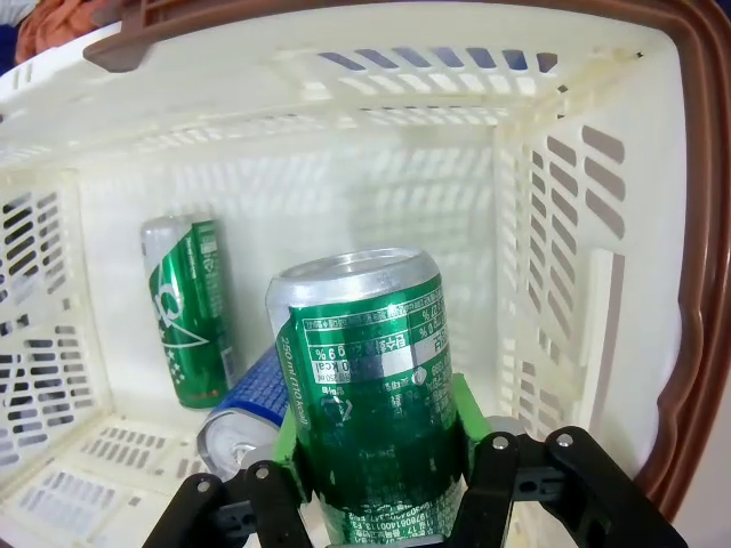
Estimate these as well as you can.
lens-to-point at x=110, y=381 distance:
29.9 centimetres
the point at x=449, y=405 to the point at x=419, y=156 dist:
17.2 centimetres
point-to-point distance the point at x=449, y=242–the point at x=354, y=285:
16.5 centimetres
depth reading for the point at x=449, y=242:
25.3 centimetres
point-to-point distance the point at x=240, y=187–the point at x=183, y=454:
20.6 centimetres
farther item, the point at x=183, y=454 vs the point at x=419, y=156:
the point at x=183, y=454
